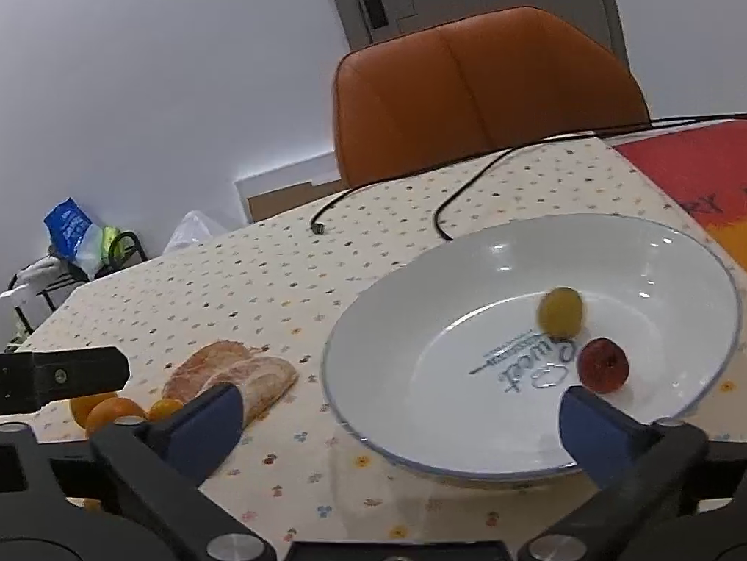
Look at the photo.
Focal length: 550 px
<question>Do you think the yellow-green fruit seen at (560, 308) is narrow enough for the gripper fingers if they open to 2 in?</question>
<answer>yes</answer>
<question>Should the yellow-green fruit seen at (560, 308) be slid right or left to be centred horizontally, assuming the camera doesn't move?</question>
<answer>left</answer>
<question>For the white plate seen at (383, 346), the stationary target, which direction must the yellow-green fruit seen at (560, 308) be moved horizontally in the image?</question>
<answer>left</answer>
